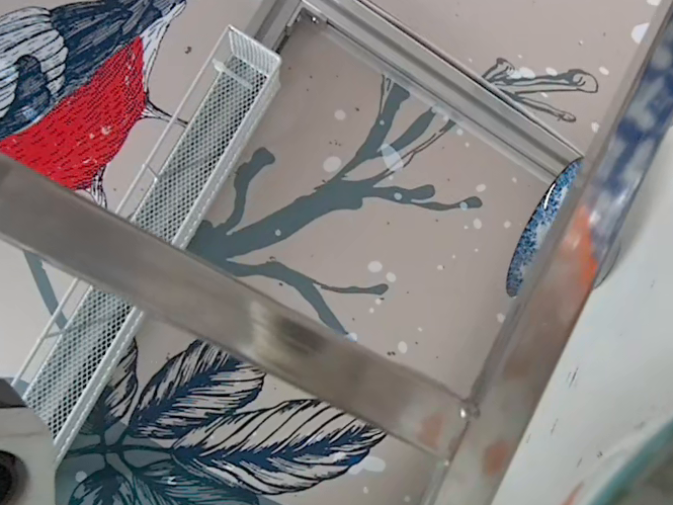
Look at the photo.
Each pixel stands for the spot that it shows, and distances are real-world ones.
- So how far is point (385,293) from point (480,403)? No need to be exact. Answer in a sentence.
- The distance from point (385,293) to point (480,403) is 64cm.
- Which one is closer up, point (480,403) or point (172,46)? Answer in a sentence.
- Point (480,403) and point (172,46) differ in depth, and the closer of them is point (480,403).
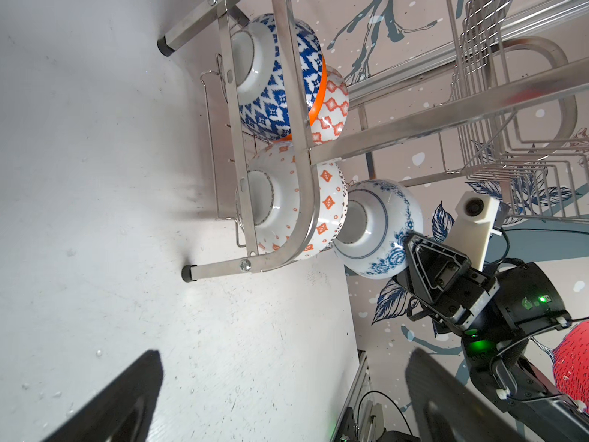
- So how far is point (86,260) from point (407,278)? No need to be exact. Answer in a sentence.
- The distance from point (86,260) to point (407,278) is 32cm.
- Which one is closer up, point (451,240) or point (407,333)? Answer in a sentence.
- Point (451,240) and point (407,333) differ in depth, and the closer of them is point (451,240).
